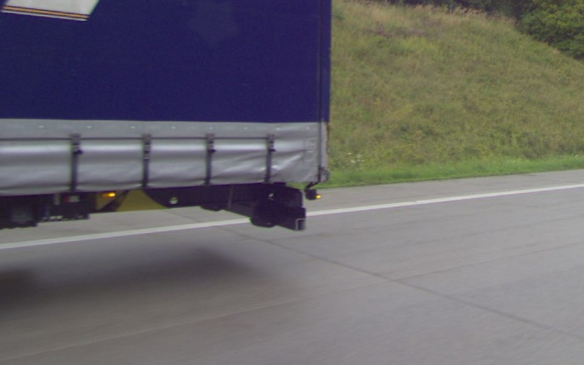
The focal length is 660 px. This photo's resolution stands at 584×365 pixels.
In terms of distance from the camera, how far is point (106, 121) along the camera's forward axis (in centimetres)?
525

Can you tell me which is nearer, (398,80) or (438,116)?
(438,116)

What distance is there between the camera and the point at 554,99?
92.2ft

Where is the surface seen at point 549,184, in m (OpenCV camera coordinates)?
(5.53, 0.10, 13.54)

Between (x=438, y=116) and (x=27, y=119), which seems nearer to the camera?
(x=27, y=119)

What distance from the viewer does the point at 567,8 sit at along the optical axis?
37267 mm

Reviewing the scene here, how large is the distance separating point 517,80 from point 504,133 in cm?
788

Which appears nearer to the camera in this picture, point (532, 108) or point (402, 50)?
point (532, 108)

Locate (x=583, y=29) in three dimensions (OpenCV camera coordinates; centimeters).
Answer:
(1766, -883, 3707)

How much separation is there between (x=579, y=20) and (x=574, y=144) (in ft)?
54.8

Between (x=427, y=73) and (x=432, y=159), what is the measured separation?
26.5 ft

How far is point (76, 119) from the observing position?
16.9 feet

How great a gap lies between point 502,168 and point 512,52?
18276mm

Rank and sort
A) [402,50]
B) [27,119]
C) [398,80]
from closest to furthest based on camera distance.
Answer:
[27,119] < [398,80] < [402,50]

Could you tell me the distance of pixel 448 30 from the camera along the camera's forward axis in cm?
3464

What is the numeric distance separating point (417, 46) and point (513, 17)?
1303cm

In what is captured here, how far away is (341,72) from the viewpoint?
80.7 ft

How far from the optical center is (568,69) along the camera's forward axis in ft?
110

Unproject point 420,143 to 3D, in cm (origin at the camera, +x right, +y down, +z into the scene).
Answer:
(403, -116, 2018)

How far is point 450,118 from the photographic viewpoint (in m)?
23.0

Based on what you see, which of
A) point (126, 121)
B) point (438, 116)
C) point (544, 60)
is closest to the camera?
point (126, 121)

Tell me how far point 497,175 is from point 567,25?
25.7 meters

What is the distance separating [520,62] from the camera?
32278 millimetres
